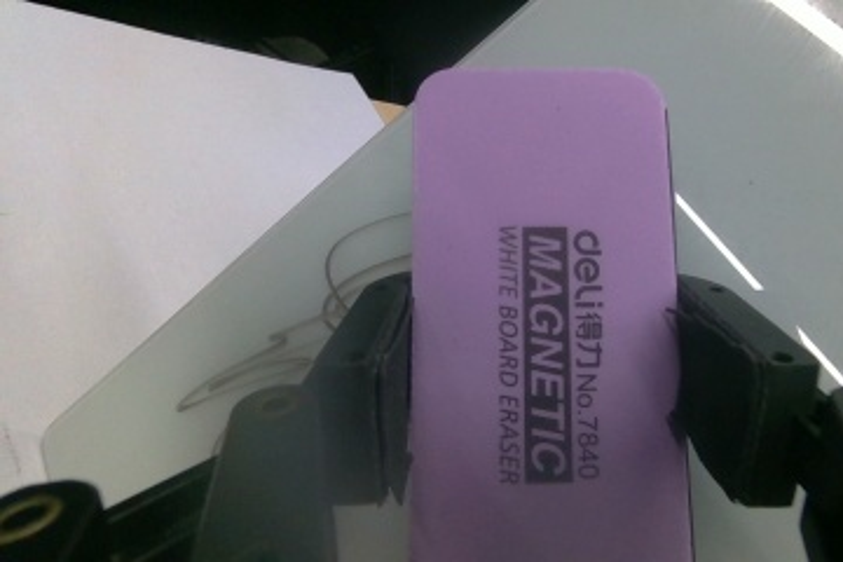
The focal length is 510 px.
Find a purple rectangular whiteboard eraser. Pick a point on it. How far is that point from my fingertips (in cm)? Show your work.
Where the fingertips would meet: pixel (535, 310), depth ≈ 11.2 cm
Purple rectangular whiteboard eraser: pixel (549, 467), depth ≈ 8.1 cm
Ahead = object depth - fingertip depth = 8.1 - 11.2 = -3.1 cm
Right of the fingertips ≈ 0.0 cm
Down from the fingertips ≈ 2.3 cm
Straight-line distance = √(ahead² + right² + down²) = √((-3.1)² + 0.0² + 2.3²) = 3.9 cm
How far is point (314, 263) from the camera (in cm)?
15.9
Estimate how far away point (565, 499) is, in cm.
8.0
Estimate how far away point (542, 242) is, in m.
0.085
